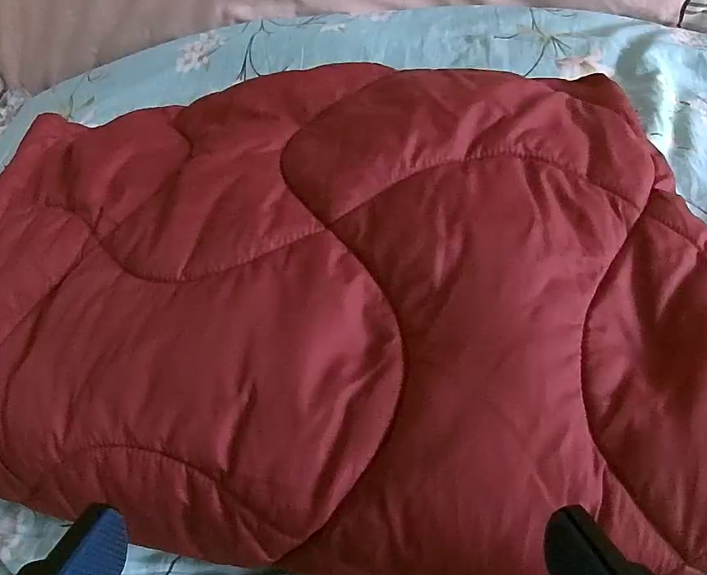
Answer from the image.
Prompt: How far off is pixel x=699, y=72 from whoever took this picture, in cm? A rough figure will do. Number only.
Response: 43

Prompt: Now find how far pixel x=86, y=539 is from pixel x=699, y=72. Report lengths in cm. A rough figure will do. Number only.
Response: 63

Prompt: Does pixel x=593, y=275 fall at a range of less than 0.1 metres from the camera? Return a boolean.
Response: false

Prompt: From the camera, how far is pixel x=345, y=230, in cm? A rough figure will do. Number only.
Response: 21

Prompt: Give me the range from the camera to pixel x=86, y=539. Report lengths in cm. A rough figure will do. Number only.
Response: 8

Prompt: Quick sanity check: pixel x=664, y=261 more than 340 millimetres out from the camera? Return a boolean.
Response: false

